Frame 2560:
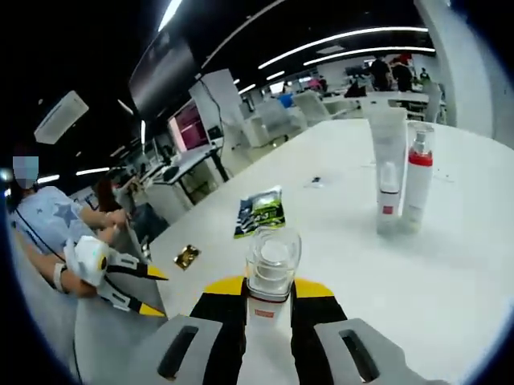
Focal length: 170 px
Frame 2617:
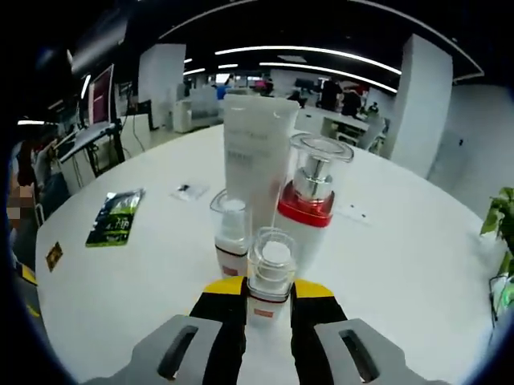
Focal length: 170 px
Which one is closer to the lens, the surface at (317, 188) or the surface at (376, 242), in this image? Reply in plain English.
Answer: Going with the surface at (317, 188).
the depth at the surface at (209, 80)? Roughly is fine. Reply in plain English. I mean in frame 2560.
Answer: Its depth is about 358cm.
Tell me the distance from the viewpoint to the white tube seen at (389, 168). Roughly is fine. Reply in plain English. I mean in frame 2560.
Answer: Depth: 18cm.
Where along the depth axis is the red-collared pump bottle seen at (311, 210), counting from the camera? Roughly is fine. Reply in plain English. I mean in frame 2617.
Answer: Around 10cm.
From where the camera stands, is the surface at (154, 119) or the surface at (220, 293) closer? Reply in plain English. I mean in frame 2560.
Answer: The surface at (220, 293) is in front.
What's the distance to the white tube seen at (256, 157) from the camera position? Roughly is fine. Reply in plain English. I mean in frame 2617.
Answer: The white tube seen at (256, 157) sits about 11cm away.
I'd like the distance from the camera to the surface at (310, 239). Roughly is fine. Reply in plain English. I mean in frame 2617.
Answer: Close to 11cm.
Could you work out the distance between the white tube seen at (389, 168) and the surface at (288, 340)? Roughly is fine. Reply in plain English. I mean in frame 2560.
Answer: It comes to 25cm.
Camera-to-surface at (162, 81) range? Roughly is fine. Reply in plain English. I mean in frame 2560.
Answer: It's about 49cm away.
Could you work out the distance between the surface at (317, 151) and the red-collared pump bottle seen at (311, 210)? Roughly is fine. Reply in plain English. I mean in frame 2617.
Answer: That's roughly 4cm.
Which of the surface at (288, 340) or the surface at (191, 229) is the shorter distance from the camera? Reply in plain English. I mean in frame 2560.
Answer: The nearer one is the surface at (288, 340).
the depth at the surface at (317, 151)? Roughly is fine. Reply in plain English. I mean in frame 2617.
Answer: It's roughly 9cm from the lens.
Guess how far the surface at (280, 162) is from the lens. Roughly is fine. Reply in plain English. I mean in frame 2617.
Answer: Close to 11cm.
